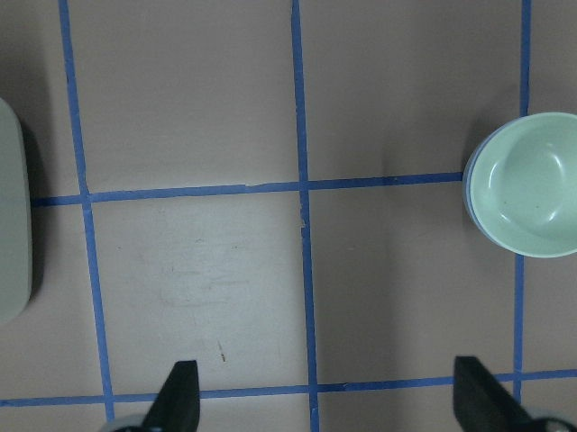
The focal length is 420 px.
> How much distance separates the camera from the green bowl seen at (519, 175)? Use a full sentence.
Along the camera's viewing axis, the green bowl seen at (519, 175) is 18 inches out.
> quick check: the green bowl seen at (519, 175) left or right of the tool tip
Use a full sentence.
For alignment with the green bowl seen at (519, 175), the direction of travel is right.
> In the gripper's frame of reference, is the green bowl seen at (519, 175) up or down from the jaws' axis, and how much? Use a full sentence.
Measured in the wrist cam image, the green bowl seen at (519, 175)'s vertical distance from the end effector's aim line is 3 inches up.
